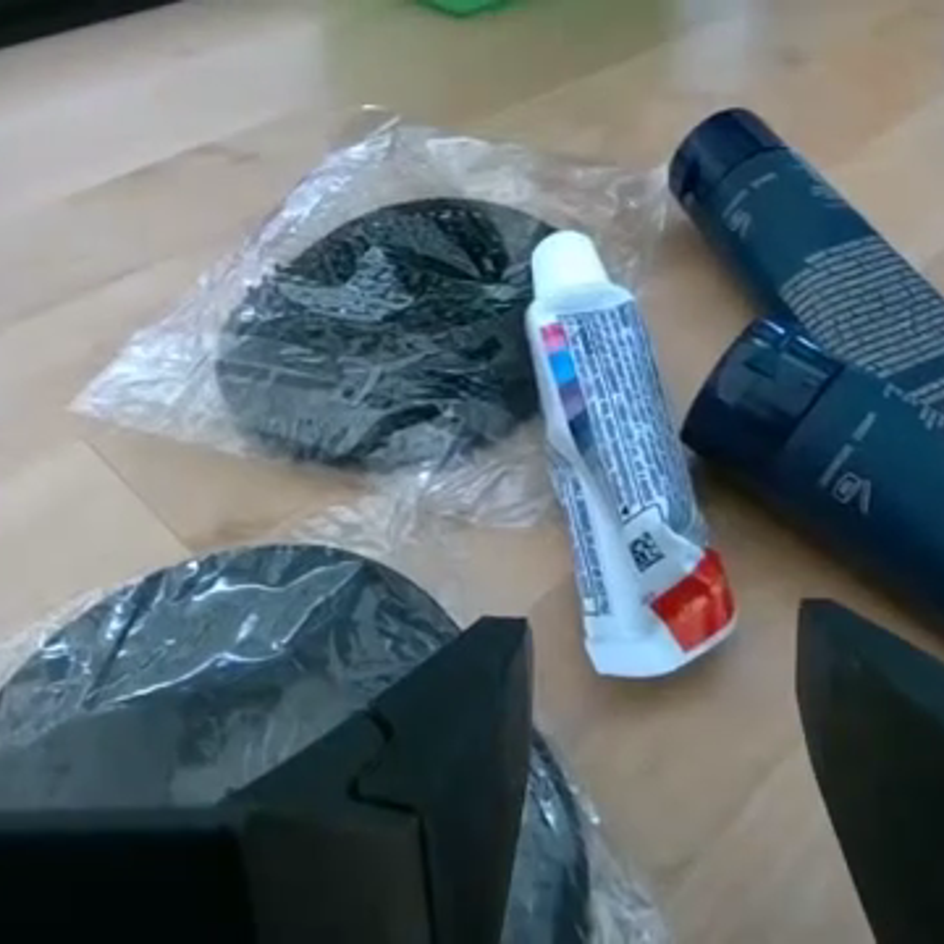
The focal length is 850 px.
Q1. I need to point straight at the wrapped packet seen at (208, 683). How much left/right, how much up/down? [centimetres] A rough figure will do.
A1. left by 6, down by 1

Q2. Depth estimate for the wrapped packet seen at (208, 683), please. [centimetres] A rough figure will do.
A2. 12

